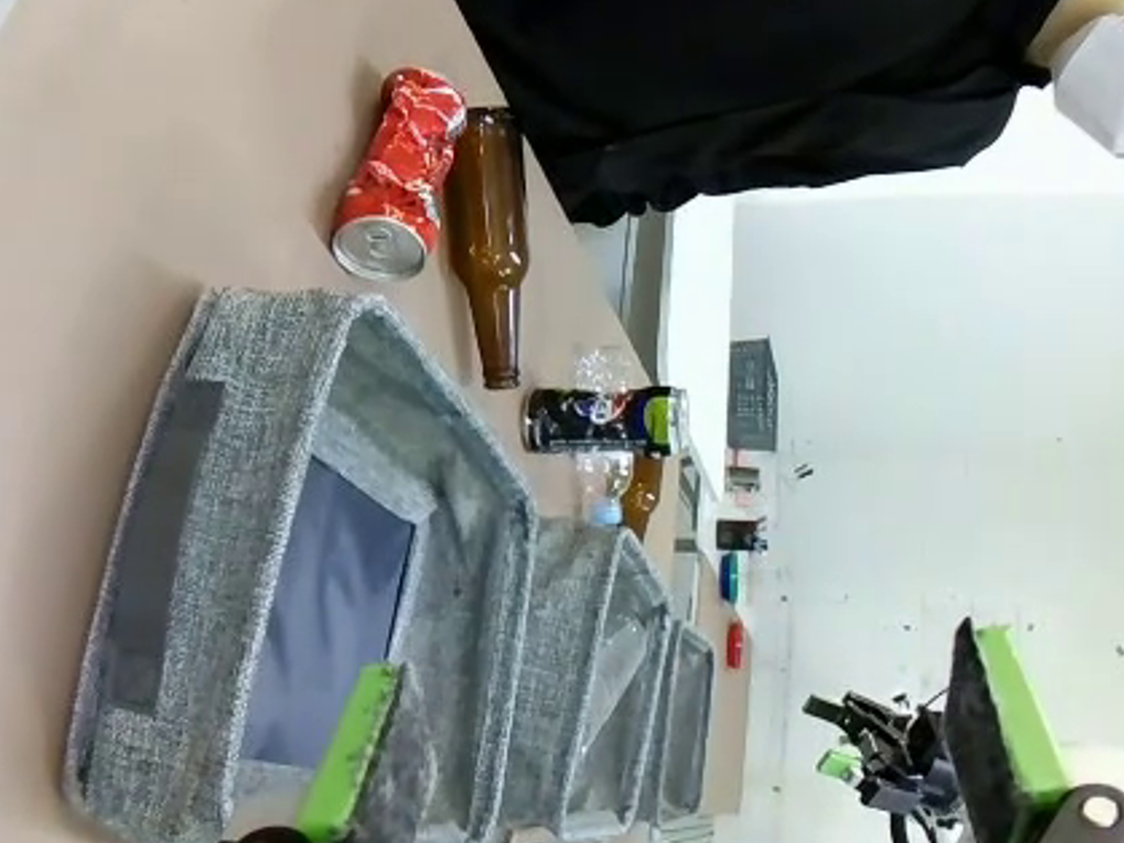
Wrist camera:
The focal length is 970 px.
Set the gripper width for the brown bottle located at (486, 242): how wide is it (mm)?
54
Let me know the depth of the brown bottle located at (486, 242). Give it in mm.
642
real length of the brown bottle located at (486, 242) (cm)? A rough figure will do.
20
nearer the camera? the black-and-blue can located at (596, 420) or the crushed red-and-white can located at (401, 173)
crushed red-and-white can
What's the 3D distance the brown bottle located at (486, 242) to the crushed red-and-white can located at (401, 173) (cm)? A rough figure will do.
13
